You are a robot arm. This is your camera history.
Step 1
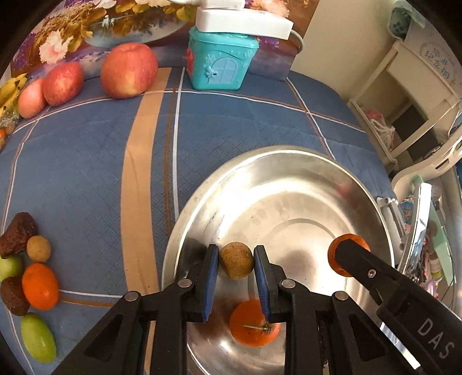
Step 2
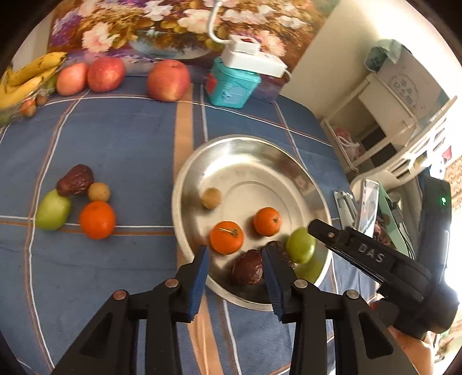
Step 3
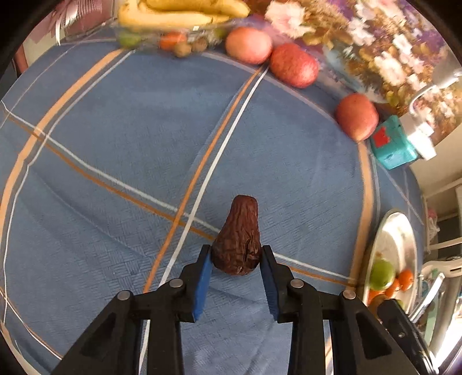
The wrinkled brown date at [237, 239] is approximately 2.8 centimeters in width.
